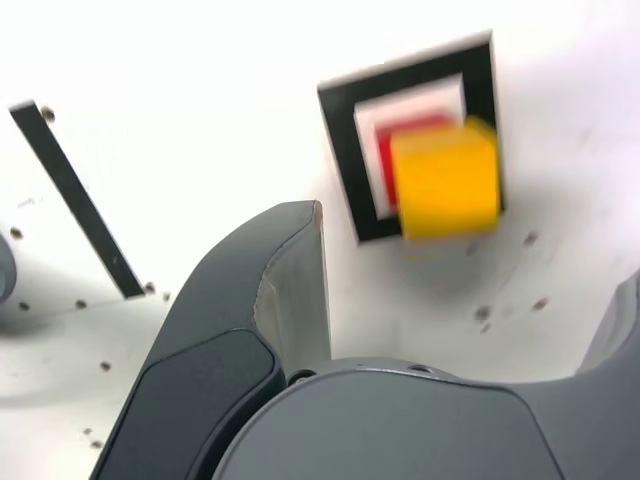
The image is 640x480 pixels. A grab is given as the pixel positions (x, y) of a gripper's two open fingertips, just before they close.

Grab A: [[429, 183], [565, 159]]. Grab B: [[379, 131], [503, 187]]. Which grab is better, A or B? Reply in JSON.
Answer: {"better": "B", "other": "finger_hits_object"}

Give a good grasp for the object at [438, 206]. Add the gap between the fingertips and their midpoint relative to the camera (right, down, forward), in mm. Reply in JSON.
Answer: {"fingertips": [[370, 186], [502, 161]], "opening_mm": 63, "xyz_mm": [57, -32, 190]}

